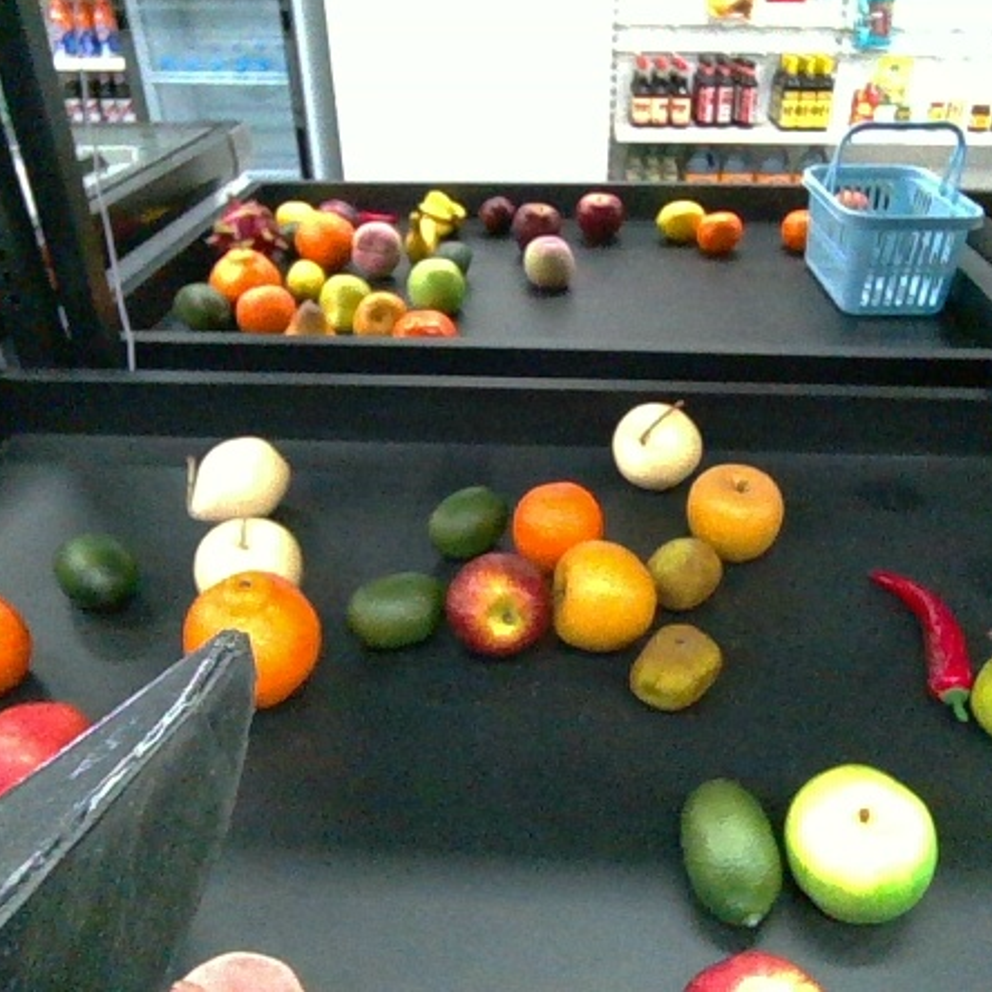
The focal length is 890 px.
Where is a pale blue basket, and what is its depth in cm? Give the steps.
Location: (885, 260)
Endpoints: (812, 217), (981, 217)
Span in pixels = 981 − 812 = 169 px
Real span ≈ 25.7 cm
Distance = focal length × real span ÷ span in pixels = 890 × 25.7 ÷ 169 = 135.3 cm
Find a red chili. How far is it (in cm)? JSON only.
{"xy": [946, 651], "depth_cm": 66.8}
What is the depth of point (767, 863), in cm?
49.8
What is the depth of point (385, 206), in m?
1.830
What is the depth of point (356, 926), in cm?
50.8
